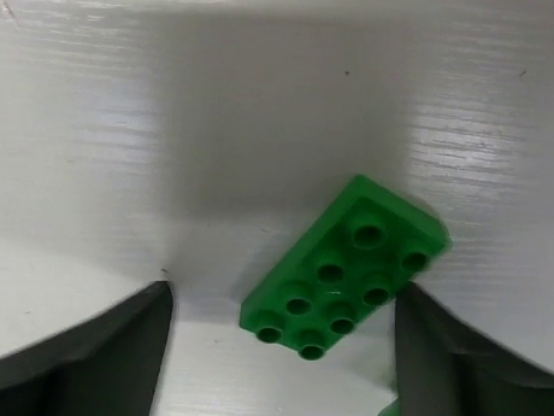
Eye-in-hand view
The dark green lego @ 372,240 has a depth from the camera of 0.125 m.
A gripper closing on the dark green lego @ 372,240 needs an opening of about 0.030 m.
